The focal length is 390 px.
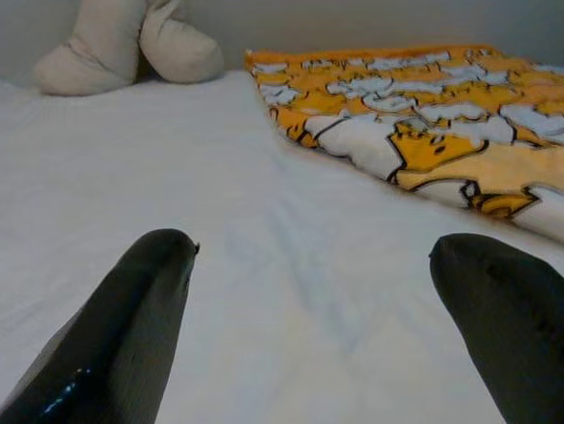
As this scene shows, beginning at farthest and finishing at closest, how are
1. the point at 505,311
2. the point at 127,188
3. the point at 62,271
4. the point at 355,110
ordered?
the point at 355,110 > the point at 127,188 > the point at 62,271 > the point at 505,311

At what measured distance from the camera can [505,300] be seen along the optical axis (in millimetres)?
73

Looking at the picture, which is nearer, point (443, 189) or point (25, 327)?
point (25, 327)

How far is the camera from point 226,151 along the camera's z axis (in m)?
0.60

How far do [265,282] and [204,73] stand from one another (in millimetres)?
769

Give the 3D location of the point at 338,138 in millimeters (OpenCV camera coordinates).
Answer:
(77, -100, 529)

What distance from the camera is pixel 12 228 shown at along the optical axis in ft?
1.43

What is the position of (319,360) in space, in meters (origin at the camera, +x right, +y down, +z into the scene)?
(0.026, 0.102, 0.265)

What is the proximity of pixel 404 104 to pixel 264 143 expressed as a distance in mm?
292

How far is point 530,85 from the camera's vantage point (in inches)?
30.92

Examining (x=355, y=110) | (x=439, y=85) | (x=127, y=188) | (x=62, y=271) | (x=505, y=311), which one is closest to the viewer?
(x=505, y=311)

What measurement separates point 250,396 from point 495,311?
20.4 centimetres

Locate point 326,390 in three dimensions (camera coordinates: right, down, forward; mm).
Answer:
(29, 114, 245)

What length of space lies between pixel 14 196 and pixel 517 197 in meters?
0.59

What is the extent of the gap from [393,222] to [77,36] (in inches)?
35.80

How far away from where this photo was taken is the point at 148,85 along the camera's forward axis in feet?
3.22

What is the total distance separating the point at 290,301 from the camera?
0.32m

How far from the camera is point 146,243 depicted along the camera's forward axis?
0.290 feet

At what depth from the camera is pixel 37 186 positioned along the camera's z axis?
52.4cm

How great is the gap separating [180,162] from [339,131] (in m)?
0.23

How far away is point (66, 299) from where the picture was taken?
33.1 cm

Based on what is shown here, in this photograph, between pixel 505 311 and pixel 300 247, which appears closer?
pixel 505 311

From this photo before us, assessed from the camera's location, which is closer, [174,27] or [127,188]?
[127,188]
